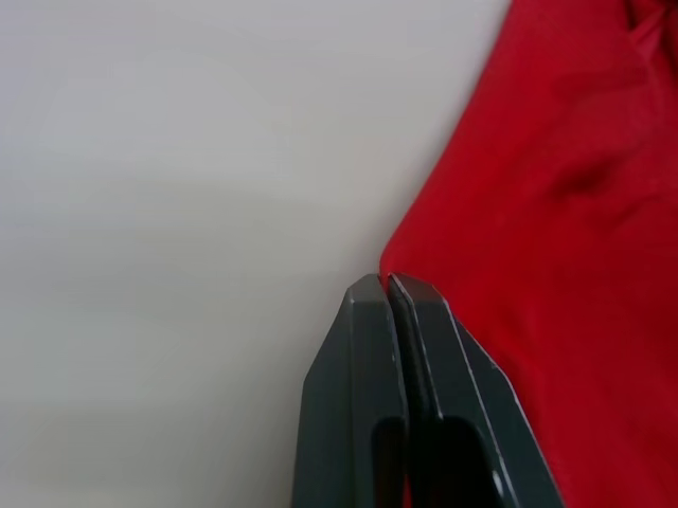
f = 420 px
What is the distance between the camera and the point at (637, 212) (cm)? about 12.6 cm
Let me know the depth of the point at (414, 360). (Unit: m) about 0.064 m
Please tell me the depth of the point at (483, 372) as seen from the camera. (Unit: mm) about 63 mm
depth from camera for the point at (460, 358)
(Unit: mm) about 64 mm
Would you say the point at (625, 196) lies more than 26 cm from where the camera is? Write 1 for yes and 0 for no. 0
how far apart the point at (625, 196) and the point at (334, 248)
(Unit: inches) about 3.6 in
